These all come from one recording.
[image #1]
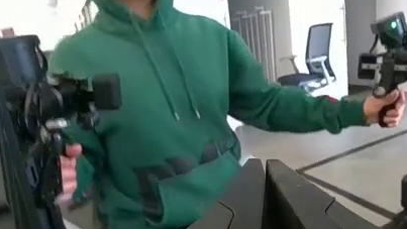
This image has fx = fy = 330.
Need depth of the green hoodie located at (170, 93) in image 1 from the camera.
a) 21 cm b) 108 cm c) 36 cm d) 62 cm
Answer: d
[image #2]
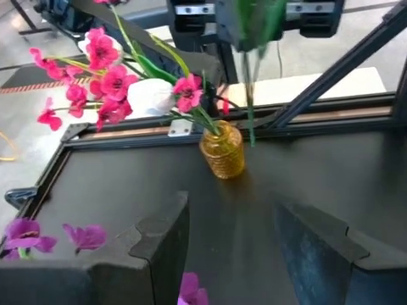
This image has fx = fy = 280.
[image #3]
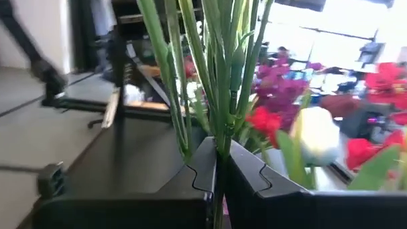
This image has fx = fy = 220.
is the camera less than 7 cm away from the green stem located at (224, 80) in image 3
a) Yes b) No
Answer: b
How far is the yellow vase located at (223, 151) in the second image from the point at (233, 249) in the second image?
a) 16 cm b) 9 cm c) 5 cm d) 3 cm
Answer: a
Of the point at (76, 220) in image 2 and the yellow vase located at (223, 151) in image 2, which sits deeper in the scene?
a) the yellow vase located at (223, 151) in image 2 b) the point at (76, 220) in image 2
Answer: b
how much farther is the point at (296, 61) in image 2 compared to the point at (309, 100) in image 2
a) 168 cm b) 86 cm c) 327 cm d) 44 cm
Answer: a
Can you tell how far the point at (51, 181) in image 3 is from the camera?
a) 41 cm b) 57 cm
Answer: a
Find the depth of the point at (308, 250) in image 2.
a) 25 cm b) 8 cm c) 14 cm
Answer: b
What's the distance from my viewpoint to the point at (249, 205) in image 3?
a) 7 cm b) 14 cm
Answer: a
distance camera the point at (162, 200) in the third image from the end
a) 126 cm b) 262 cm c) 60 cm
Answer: c
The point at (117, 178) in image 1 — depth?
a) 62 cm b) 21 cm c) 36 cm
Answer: a
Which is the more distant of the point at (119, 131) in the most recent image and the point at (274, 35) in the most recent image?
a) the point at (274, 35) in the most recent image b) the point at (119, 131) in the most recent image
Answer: a
